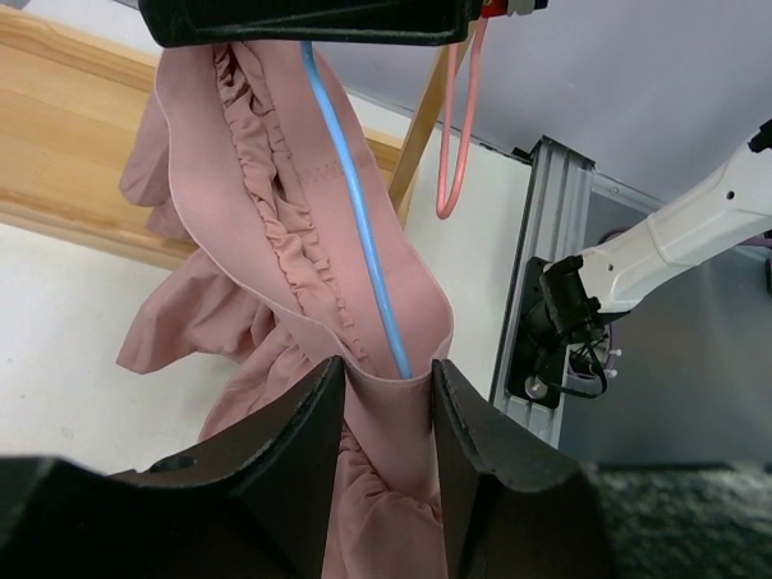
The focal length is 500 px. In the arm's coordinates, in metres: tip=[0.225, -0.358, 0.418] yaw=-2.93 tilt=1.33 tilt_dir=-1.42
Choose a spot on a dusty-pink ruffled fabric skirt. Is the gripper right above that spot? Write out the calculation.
Dusty-pink ruffled fabric skirt: at (274, 191)
Where the gripper would land: (301, 491)
Error right in the picture: about -0.046 m
Error up in the picture: about 0.109 m
Picture right, in the arm's axes = (cos(yaw), sin(yaw)) = (cos(-2.93), sin(-2.93)) = (-0.978, -0.210)
Picture up, in the arm's axes = (-sin(yaw), cos(yaw)) = (0.210, -0.978)
Move = error right * picture right + error up * picture up = -0.046 * (-0.978, -0.210) + 0.109 * (0.210, -0.978) = (0.068, -0.097) m
New position = tip + move = (0.225, -0.358) + (0.068, -0.097) = (0.293, -0.455) m
Distance to move = sqrt(0.068^2 + (-0.097)^2) = 0.118 m
Lined up (within 0.02 m)? 0.118 >= 0.02, so no
